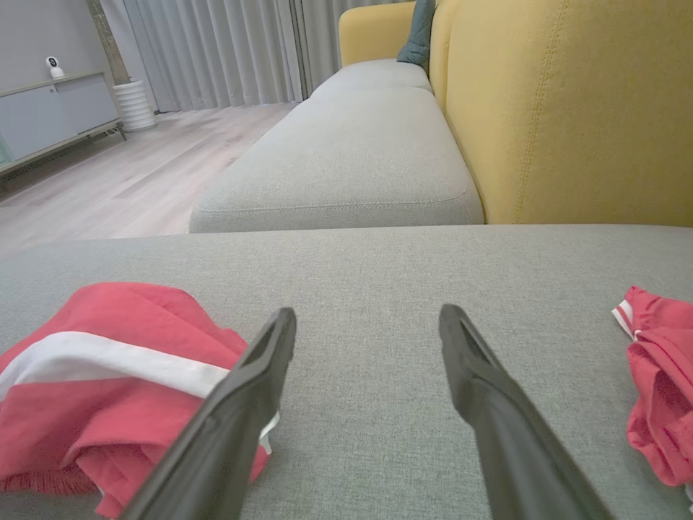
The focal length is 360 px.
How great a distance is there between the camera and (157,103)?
153.47 inches

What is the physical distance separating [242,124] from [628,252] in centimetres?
306.5

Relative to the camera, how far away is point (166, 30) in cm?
353.0

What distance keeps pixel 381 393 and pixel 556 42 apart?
0.470m

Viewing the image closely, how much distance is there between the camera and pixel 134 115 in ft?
10.248

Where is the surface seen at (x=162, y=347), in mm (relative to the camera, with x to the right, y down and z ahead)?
(-106, 50, 205)

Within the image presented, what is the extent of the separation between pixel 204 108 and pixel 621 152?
13.490ft

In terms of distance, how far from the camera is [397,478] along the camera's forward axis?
7.54 inches

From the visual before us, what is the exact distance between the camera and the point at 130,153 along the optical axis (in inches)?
101.41

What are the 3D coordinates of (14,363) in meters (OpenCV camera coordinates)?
(-0.194, 0.060, 0.204)

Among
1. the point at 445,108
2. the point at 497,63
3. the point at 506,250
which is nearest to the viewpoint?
the point at 506,250

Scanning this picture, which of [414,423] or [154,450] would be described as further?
[414,423]

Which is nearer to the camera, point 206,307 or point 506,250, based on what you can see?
point 206,307

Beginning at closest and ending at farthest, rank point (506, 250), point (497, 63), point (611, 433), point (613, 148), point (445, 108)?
point (611, 433) < point (506, 250) < point (613, 148) < point (497, 63) < point (445, 108)

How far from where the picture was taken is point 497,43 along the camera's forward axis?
2.021 ft

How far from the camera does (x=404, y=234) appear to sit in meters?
0.443

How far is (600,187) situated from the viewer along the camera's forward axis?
491 millimetres

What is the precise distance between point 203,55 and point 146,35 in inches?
22.23

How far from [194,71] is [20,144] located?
2.007 metres

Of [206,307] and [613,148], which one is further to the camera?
[613,148]

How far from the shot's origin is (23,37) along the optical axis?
2.495m

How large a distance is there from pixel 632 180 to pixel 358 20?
2549 mm

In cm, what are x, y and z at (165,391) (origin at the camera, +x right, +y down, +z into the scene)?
(-10.0, 7.3, 19.5)
